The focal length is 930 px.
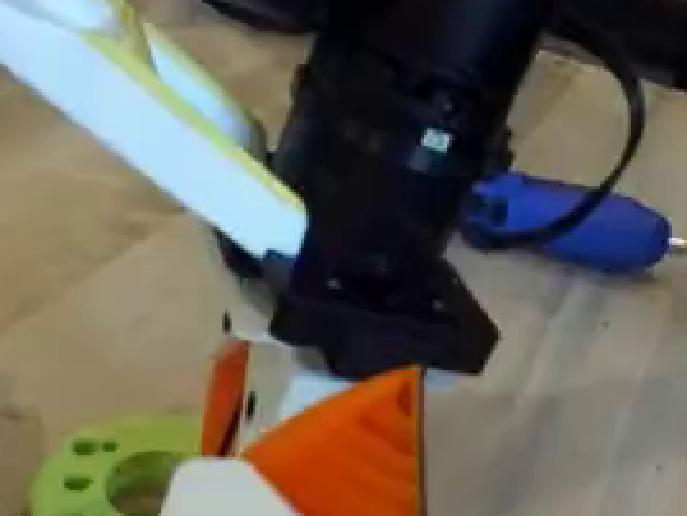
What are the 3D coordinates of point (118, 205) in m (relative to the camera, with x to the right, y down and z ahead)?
(-0.132, -0.030, 0.569)

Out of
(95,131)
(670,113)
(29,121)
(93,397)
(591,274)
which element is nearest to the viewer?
(95,131)

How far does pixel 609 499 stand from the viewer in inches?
15.70

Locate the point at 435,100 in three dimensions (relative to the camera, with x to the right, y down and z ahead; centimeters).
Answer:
(2.3, -3.9, 23.6)

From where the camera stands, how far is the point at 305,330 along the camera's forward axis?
23.5 centimetres

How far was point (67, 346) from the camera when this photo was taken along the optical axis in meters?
0.449

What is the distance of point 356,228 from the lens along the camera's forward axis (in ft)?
0.807

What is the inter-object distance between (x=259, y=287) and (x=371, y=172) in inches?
1.76

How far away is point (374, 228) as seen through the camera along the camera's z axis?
0.246m

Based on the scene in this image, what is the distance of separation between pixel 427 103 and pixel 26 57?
9.2cm

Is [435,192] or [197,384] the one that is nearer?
[435,192]

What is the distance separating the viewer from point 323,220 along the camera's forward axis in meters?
0.246

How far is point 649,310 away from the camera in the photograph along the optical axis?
21.50 inches

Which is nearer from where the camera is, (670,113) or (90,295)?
(90,295)

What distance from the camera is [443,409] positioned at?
1.444 feet

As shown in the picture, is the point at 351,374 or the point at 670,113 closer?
the point at 351,374

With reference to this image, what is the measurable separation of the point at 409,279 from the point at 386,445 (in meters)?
0.121

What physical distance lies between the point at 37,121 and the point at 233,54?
0.680 feet

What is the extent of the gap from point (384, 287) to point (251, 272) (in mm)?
36

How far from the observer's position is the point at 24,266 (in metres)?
0.500

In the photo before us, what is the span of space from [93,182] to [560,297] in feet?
0.960

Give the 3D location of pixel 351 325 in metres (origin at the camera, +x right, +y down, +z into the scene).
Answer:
(0.002, 0.017, 0.238)

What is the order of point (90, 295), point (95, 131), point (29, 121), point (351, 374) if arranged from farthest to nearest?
point (29, 121), point (90, 295), point (351, 374), point (95, 131)
